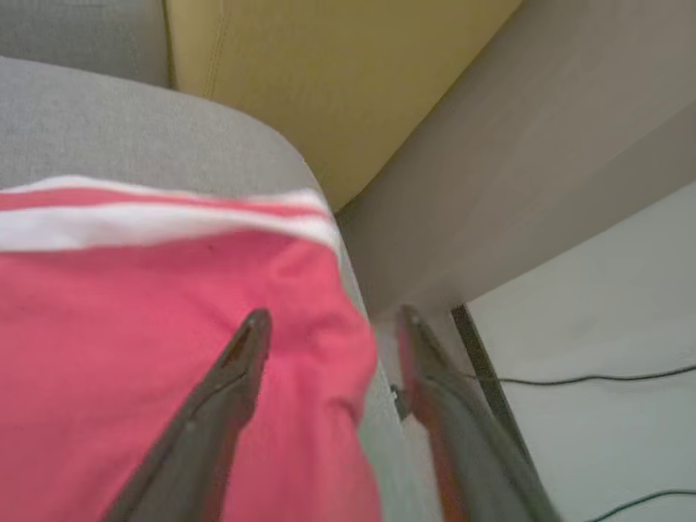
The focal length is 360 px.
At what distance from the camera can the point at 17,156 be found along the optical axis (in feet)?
0.590

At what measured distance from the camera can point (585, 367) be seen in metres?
0.604

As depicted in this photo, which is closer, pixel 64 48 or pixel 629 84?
pixel 64 48

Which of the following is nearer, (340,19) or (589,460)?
(340,19)

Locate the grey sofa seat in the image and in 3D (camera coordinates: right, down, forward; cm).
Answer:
(8, 115), at (-19.2, -8.3, 19.2)

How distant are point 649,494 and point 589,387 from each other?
0.172m

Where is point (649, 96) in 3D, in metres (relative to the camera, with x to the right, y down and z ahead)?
(0.270, -0.147, 0.335)

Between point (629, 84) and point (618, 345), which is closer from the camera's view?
point (629, 84)

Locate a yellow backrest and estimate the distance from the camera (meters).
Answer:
(312,72), 0.370 meters

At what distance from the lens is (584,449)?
594 mm

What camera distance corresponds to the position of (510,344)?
0.709 meters

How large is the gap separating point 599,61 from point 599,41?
0.019 meters

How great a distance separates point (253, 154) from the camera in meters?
0.290

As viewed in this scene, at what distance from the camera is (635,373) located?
0.545 meters

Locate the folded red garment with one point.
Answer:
(82, 348)

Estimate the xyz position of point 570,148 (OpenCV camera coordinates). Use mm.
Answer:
(230, -116, 388)

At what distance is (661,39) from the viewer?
0.323 meters

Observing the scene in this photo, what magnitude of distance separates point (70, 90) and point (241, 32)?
0.166m

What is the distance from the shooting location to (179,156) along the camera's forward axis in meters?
0.242

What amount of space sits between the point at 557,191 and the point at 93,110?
428 millimetres
